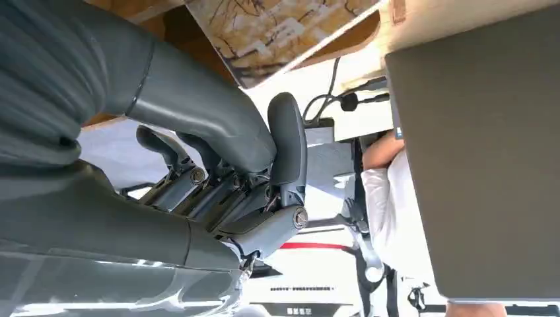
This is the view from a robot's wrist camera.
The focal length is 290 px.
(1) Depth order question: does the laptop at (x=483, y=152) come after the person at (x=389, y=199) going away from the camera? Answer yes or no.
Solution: No
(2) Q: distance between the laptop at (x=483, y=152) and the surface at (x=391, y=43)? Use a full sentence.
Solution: distance from the laptop at (x=483, y=152) to the surface at (x=391, y=43) is roughly 15.6 centimetres
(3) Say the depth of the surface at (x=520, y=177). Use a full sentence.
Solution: The photo places the surface at (x=520, y=177) at a depth of 16.7 centimetres.
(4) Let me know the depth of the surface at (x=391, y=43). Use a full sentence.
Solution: The camera is separated from the surface at (x=391, y=43) by 29.0 centimetres.
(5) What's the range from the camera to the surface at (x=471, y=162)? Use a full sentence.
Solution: Relative to the camera, the surface at (x=471, y=162) sits at a depth of 18.5 centimetres.
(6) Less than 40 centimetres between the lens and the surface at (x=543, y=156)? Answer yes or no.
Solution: Yes
